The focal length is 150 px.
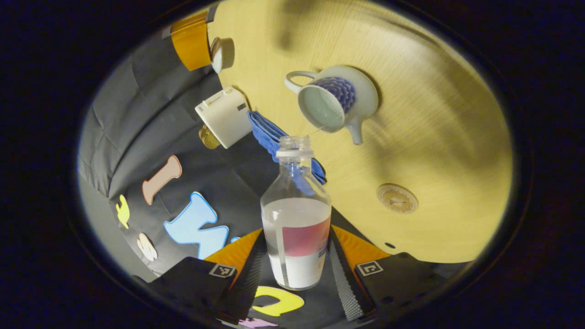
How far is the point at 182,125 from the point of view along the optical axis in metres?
0.467

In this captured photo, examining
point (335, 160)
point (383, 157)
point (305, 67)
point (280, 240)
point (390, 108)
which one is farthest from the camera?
point (335, 160)

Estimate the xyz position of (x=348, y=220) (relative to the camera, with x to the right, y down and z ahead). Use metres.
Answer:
(0.231, 0.257, 0.548)

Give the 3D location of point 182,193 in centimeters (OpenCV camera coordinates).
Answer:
(-49.1, 13.1, 49.8)

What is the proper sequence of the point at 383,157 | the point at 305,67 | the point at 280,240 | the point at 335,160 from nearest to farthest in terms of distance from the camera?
1. the point at 280,240
2. the point at 305,67
3. the point at 383,157
4. the point at 335,160

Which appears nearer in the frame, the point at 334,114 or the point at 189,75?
the point at 334,114

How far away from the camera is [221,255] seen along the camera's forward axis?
8.0cm

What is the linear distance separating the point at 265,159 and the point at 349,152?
1.273 feet

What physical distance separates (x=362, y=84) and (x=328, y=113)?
0.058m

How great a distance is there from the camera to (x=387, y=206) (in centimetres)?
28.0

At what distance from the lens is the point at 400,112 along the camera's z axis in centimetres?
12.4

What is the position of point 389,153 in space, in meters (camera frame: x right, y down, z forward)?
(0.144, -0.023, 0.185)

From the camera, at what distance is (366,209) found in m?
0.379

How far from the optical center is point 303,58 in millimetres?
159

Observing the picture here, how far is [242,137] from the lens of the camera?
60.0 centimetres

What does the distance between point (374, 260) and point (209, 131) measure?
0.577 meters

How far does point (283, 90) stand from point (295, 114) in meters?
0.067

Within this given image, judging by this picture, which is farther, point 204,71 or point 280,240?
point 204,71

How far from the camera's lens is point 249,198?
52.9 centimetres

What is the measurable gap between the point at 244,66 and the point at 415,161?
0.428 metres

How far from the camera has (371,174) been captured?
0.256 m

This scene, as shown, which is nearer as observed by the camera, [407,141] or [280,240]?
[280,240]

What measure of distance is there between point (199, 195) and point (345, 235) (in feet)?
1.944
